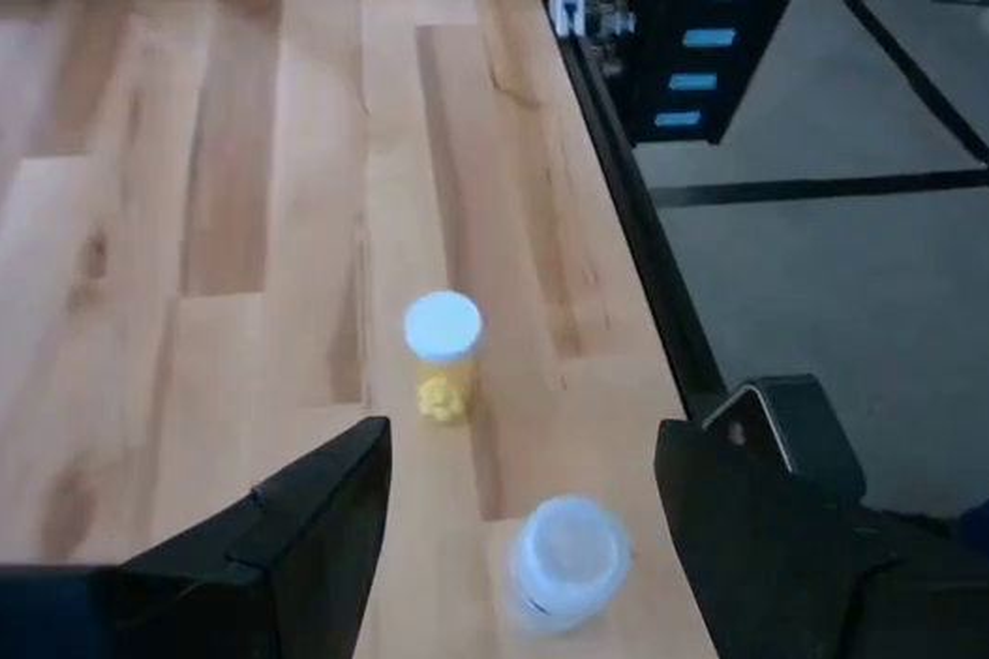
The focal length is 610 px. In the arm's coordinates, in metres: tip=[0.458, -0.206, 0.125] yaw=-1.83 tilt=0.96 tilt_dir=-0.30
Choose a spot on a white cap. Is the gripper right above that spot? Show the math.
White cap: at (445, 352)
Spot straight below the gripper: (491, 609)
Gap right in the image ≈ -0.019 m
Gap up in the image ≈ 0.068 m
Image right, in the arm's axes = (cos(yaw), sin(yaw)) = (cos(-1.83), sin(-1.83)) = (-0.256, -0.967)
Image up, in the arm's axes = (-sin(yaw), cos(yaw)) = (0.967, -0.256)
Move = gap right × image right + gap up × image up = -0.019 × (-0.256, -0.967) + 0.068 × (0.967, -0.256) = (0.071, 0.001) m
Goal = tip + move = (0.458, -0.206) + (0.071, 0.001) = (0.529, -0.205) m
Distance to move = √(0.071² + 0.001²) = 0.071 m
Lined up (within 0.02 m)? 0.071 ≥ 0.02, so no
